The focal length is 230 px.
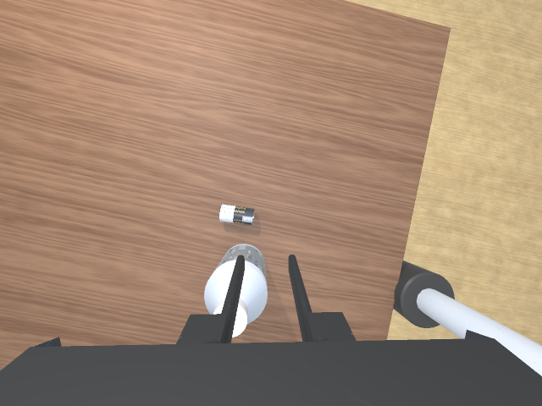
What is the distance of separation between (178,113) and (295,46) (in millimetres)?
218

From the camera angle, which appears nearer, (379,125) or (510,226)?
(379,125)

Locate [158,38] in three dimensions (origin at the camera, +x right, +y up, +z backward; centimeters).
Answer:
(-17.7, 25.9, -35.7)

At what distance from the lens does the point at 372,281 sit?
375mm

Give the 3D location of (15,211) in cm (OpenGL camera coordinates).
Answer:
(-39.1, -1.2, -34.6)

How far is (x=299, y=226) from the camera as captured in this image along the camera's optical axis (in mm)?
368

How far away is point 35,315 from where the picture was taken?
0.35 metres

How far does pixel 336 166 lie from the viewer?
14.62 inches

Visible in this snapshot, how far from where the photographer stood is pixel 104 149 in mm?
353

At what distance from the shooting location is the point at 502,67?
1087 mm

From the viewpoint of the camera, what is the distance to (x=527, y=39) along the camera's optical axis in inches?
43.04

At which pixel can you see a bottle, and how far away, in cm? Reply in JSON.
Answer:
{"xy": [250, 287], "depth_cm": 22.7}

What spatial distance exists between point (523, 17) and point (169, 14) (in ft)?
5.49

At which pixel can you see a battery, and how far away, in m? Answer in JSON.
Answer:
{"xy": [236, 214], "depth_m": 0.337}

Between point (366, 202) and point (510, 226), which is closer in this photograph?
point (366, 202)

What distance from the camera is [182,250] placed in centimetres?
35.9

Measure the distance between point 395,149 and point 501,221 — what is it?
1164 mm

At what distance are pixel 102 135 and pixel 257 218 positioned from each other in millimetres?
275
